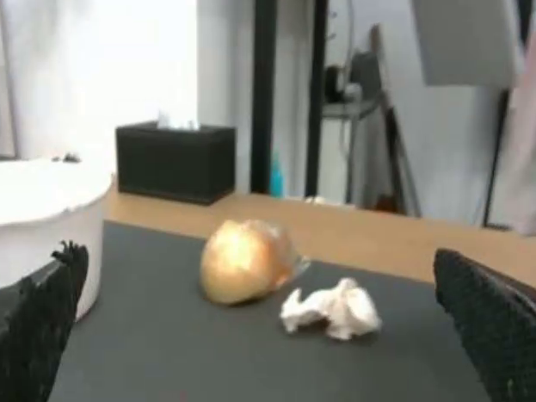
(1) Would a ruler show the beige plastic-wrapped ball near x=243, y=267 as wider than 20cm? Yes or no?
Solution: no
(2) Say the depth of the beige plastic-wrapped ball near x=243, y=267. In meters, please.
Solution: roughly 0.421m
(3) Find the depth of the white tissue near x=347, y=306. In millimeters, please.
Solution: roughly 377mm
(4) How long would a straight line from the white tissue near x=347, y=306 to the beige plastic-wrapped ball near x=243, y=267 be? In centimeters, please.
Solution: roughly 10.5cm
